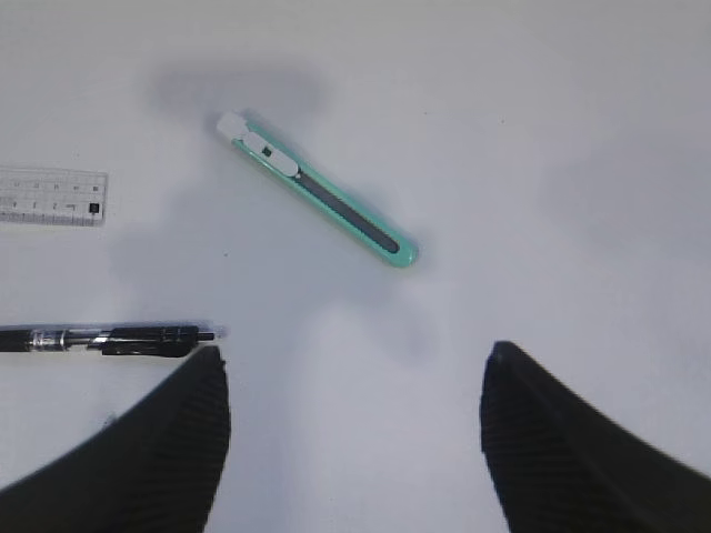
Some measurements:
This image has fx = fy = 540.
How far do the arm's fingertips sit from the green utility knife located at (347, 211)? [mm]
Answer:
176 mm
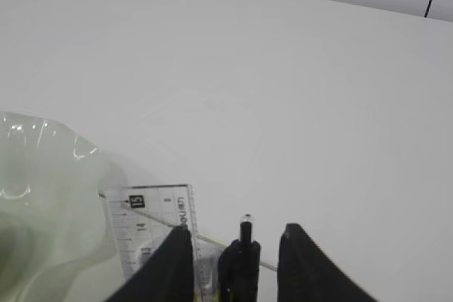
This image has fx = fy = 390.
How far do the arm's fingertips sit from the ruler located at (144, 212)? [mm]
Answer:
36 mm
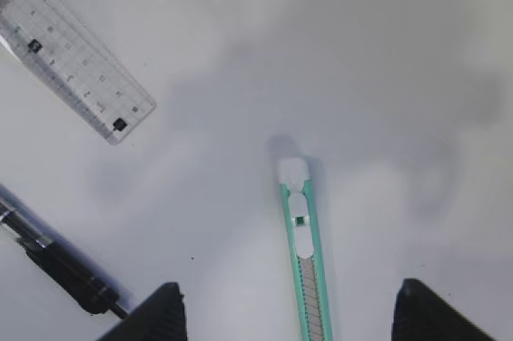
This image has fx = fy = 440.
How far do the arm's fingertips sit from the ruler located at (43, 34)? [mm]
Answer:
180 mm
